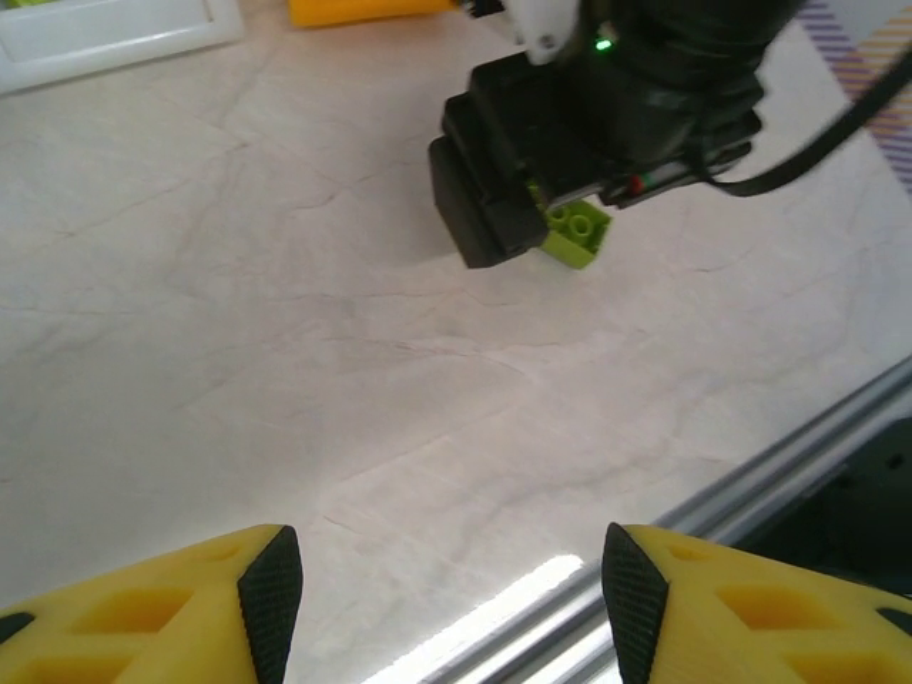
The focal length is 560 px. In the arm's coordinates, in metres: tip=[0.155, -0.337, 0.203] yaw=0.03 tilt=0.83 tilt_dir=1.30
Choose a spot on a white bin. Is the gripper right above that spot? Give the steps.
White bin: at (64, 39)
Spot straight below the gripper: (328, 543)
Gap right in the picture ≈ -0.137 m
Gap up in the picture ≈ 0.217 m
Picture right, in the arm's axes = (cos(yaw), sin(yaw)) = (cos(0.03), sin(0.03)) = (1.000, 0.030)
Picture up, in the arm's axes = (-sin(yaw), cos(yaw)) = (-0.030, 1.000)
Move = gap right * picture right + gap up * picture up = -0.137 * (1.000, 0.030) + 0.217 * (-0.030, 1.000) = (-0.144, 0.213) m
New position = tip + move = (0.155, -0.337) + (-0.144, 0.213) = (0.011, -0.124) m
Length of the move = sqrt((-0.144)^2 + 0.213^2) = 0.257 m
Lined up (within 0.02 m)? 0.257 >= 0.02, so no
